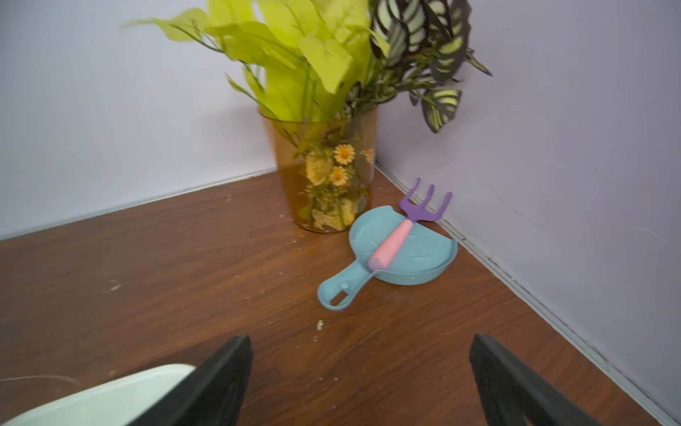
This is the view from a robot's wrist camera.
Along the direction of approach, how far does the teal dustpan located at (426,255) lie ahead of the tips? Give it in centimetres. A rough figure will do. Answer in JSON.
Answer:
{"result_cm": 23}
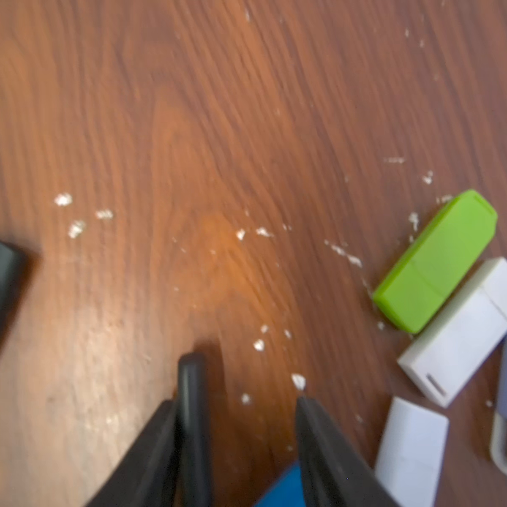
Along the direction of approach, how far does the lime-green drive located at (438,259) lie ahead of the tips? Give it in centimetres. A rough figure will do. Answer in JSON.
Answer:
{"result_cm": 3}
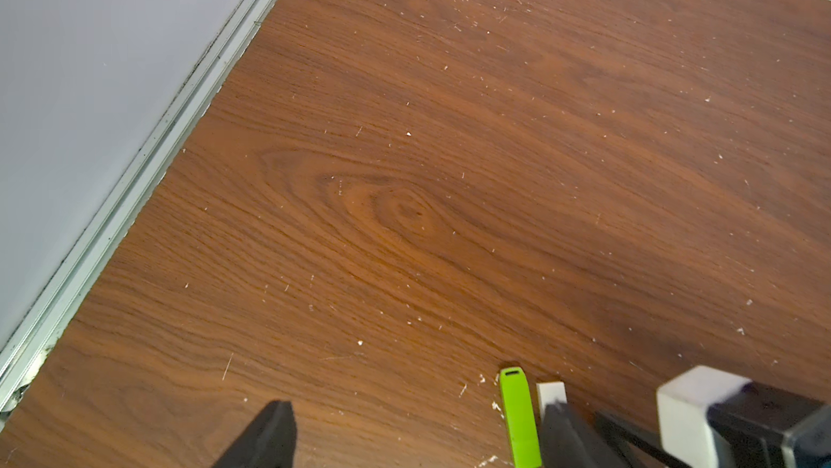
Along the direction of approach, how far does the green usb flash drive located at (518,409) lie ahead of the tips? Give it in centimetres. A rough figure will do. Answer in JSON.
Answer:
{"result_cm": 9}
